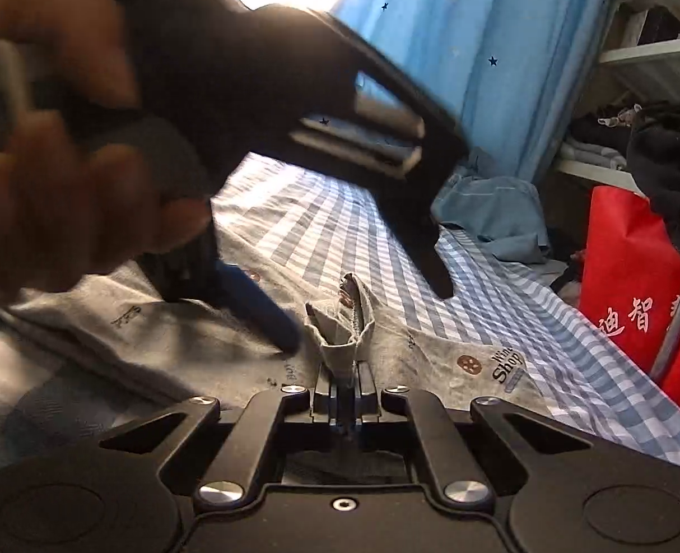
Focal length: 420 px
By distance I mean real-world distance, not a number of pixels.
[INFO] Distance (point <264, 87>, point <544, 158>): 1395 mm.
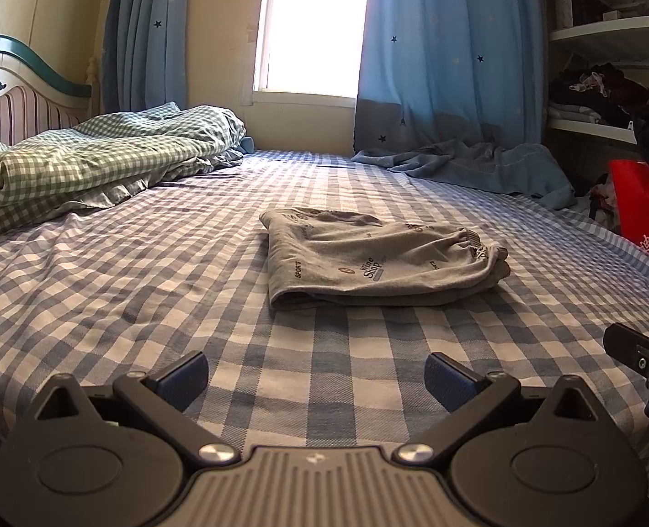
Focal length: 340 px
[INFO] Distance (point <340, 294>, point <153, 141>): 708 mm.
